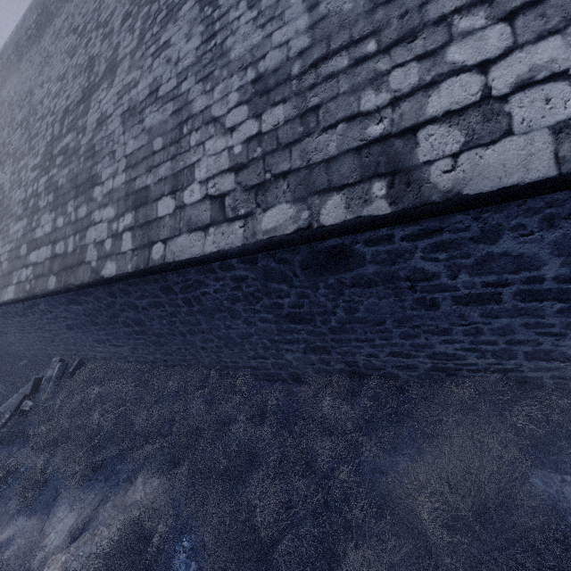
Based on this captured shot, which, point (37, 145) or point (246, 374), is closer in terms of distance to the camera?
point (246, 374)

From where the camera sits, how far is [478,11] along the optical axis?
6.80 ft

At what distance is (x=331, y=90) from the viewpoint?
104 inches

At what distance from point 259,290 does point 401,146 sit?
2.22 m

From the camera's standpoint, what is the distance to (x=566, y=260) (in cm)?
221

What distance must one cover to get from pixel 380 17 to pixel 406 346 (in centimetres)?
326

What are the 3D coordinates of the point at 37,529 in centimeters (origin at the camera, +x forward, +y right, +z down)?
(482, -419, 412)

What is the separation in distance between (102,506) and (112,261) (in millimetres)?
3973

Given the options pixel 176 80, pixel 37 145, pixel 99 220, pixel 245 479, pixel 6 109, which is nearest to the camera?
pixel 245 479

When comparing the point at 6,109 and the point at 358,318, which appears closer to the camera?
the point at 358,318

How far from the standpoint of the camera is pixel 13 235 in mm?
6934

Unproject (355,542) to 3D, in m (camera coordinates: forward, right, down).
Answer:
(2.82, 0.69, 2.53)

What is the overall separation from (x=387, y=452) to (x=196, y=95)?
512 cm

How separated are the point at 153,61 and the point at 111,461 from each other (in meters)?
6.71

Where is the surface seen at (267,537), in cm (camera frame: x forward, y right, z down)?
(310, -20, 273)

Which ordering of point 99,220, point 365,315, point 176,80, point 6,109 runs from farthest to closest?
point 6,109 → point 99,220 → point 176,80 → point 365,315

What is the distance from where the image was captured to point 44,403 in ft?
24.1

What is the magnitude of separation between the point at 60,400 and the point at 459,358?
9.03 metres

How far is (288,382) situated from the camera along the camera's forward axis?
4.98 metres

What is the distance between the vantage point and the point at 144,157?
4.21m

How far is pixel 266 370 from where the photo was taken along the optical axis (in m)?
4.98

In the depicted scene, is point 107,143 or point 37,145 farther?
point 37,145

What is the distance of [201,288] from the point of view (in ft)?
13.3
